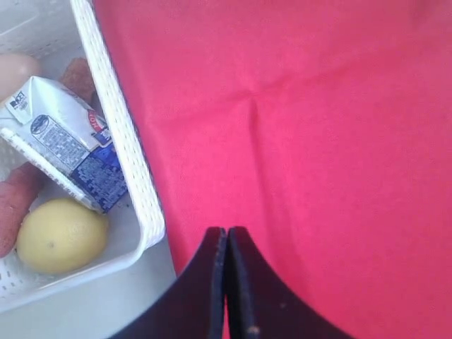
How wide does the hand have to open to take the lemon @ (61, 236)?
~2.3 inches
